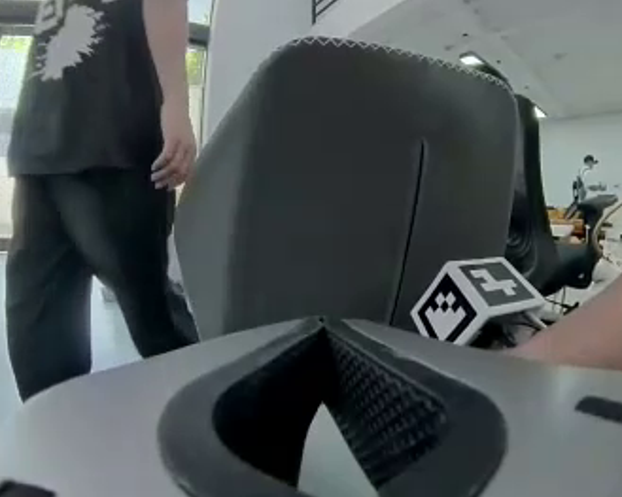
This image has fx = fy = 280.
What distance is there between point (397, 225) and point (335, 137)? Answer in centimetres. No need to be exact. Just the number.
10
At what distance from the camera does point (397, 225) appear? Answer in centimetres. No need to be exact. Just the number.
26
Given 10 cm, is point (337, 223) nearer the camera than that? (yes/no)
no
Find out if point (452, 188) is farther than 40 cm from the camera
(yes/no)
no
I want to know how far point (488, 206) is from the camera. Answer in centimetres. No need to be exact. Just the number.
28
How much farther than point (322, 161) is point (484, 235) from the camera? Answer in centimetres. No need to be exact. Just the number.
8
Where along the depth axis is point (335, 137), counting from the camera? Answer in centimetres. No need to be exact. Just the number.
21
